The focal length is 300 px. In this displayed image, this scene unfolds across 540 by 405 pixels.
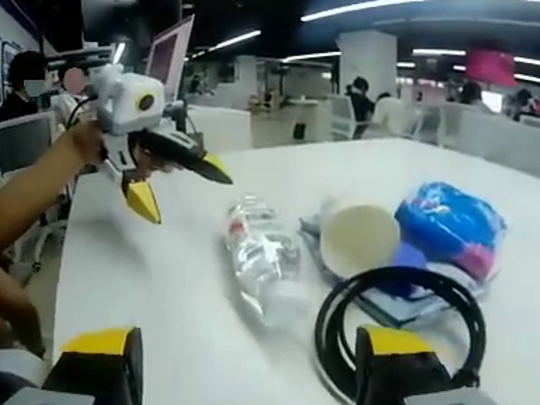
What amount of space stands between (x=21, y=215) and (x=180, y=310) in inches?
11.15

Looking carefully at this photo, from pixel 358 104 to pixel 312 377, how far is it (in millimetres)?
3564

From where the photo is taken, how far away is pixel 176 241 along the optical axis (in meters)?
0.341

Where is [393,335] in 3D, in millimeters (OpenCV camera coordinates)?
(46, 48, 94)

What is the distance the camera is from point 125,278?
0.870ft

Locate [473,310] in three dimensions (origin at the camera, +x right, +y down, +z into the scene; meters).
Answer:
(0.155, 0.081, 0.175)

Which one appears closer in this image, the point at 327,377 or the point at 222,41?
the point at 327,377

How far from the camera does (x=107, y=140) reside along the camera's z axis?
315 millimetres

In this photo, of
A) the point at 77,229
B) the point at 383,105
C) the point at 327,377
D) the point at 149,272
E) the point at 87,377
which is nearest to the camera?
the point at 87,377

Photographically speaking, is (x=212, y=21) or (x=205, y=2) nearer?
(x=205, y=2)

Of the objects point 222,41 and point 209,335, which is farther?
point 222,41

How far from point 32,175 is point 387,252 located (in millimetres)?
437

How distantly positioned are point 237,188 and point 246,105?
4964 millimetres

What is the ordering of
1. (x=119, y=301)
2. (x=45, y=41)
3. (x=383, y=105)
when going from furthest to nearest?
(x=45, y=41)
(x=383, y=105)
(x=119, y=301)

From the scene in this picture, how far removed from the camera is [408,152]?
870 millimetres

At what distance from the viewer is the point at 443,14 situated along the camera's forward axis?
3.476m

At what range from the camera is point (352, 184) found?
0.550 m

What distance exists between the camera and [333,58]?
4924 mm

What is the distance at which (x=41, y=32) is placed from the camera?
11.102 ft

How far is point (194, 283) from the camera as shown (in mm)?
268

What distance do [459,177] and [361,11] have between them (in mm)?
4791

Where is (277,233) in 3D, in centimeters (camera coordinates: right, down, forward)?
(0.6, 2.6, 24.8)

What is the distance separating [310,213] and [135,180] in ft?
0.795
